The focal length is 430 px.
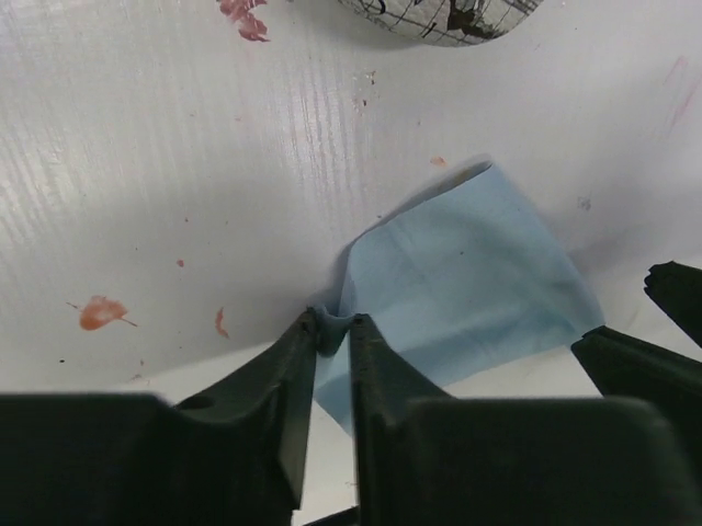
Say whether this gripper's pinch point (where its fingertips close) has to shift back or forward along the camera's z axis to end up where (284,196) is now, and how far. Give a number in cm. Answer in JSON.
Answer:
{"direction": "back", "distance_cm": 2.6}

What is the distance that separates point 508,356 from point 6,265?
0.184 metres

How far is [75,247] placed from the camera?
11.2 centimetres

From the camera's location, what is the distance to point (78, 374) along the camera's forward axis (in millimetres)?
132

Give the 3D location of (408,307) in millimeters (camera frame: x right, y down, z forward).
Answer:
(20, 15, 161)

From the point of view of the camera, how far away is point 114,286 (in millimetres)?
121

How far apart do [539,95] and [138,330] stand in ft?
0.469

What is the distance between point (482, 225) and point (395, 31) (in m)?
0.078

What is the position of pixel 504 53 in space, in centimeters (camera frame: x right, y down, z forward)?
(4.3, -6.1, 12.1)

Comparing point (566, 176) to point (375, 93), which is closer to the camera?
point (375, 93)

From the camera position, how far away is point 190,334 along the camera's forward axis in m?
0.138

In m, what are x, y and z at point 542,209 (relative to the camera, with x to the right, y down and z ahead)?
(0.070, -0.022, 0.158)

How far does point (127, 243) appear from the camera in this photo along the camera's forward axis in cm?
11.6

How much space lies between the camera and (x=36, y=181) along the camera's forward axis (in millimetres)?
101

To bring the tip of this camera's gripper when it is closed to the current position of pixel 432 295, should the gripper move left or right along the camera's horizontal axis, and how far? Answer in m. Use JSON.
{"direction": "right", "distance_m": 0.036}

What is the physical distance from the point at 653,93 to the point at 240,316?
15.9cm

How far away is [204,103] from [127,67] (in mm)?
17

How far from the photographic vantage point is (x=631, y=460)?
0.031 metres

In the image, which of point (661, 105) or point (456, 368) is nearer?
point (661, 105)

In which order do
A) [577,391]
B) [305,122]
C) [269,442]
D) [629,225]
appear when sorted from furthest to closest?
1. [577,391]
2. [629,225]
3. [305,122]
4. [269,442]

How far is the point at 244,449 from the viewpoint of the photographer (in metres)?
0.049

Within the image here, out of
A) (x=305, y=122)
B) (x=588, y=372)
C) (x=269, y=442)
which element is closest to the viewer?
(x=269, y=442)

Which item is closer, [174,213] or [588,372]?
[174,213]

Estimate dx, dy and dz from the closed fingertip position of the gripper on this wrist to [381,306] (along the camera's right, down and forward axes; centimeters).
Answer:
(1.6, -0.5, 0.6)

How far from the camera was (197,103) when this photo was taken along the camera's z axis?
4.06 inches

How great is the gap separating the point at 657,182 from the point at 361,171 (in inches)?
5.02

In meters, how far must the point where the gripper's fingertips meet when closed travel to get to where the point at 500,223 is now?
0.067
